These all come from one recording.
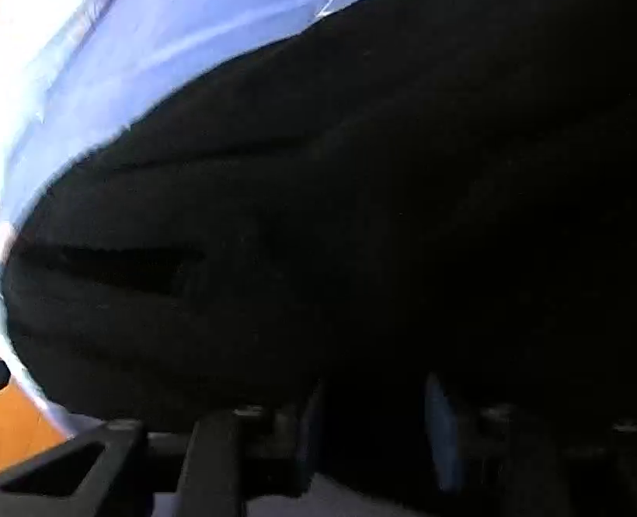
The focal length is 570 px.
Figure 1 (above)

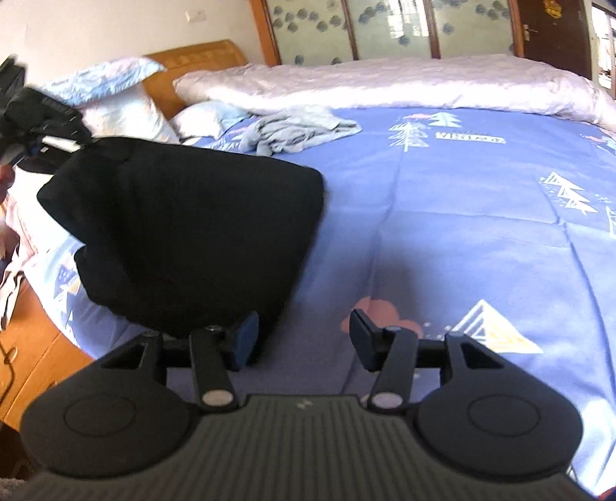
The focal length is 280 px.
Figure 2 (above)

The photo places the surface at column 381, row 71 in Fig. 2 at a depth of 1062 millimetres.
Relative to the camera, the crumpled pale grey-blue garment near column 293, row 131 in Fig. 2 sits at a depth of 584 millimetres.
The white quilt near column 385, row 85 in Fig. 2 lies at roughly 807 millimetres from the camera.
